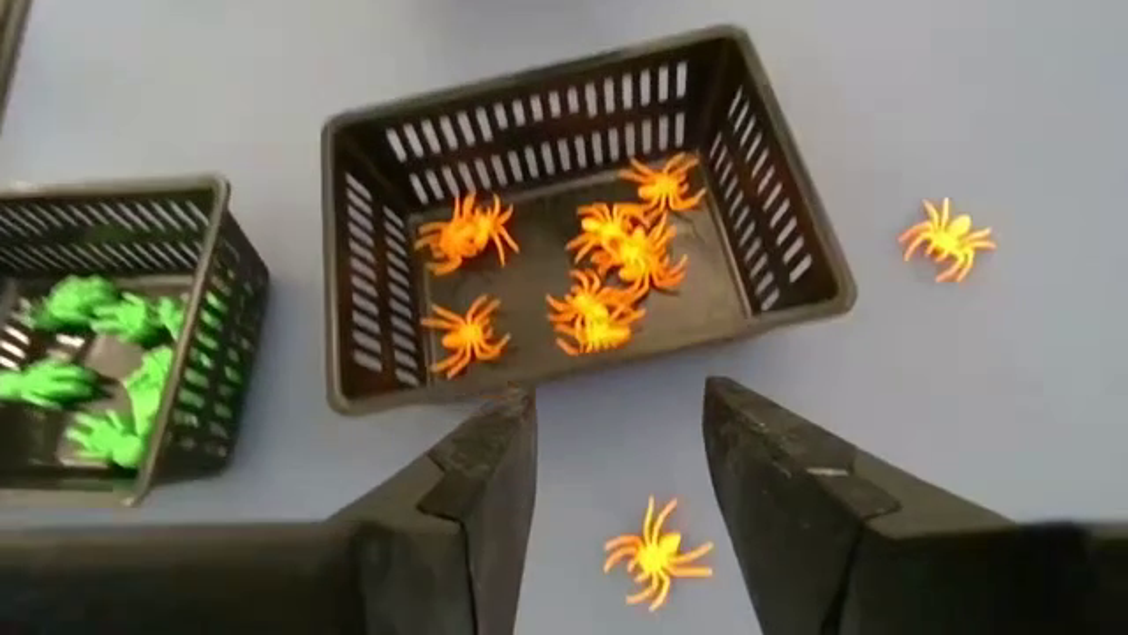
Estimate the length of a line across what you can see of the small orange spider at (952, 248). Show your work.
True size ~ 2.4 cm
Edge pixels: (919, 224), (973, 263)
Size in pixels = sqrt((973 - 919)**2 + (263 - 224)**2) = 67 px
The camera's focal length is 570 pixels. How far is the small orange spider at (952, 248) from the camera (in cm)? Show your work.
Depth = focal length * true size / size in pixels = 570 * 2.4 / 67 = 20.4 cm
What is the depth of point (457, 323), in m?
0.225
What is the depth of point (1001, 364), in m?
0.202
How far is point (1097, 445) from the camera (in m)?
0.189
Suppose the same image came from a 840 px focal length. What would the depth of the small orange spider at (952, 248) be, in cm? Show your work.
Depth = focal length * true size / size in pixels = 840 * 2.4 / 67 = 30.1 cm
